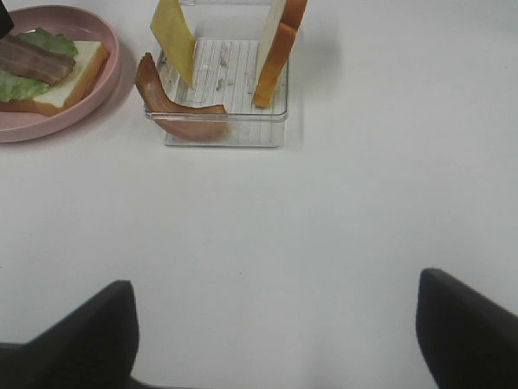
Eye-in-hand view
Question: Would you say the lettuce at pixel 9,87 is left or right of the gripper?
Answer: Left.

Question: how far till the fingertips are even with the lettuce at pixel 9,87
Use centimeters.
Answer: 35.4 centimeters.

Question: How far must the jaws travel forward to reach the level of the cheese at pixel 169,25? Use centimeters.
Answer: 38.7 centimeters.

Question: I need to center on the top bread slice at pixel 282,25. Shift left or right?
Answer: Right.

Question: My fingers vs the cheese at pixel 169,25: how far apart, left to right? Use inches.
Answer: Left 3.8 inches.

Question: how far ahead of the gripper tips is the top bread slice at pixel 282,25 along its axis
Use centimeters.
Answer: 30.6 centimeters.

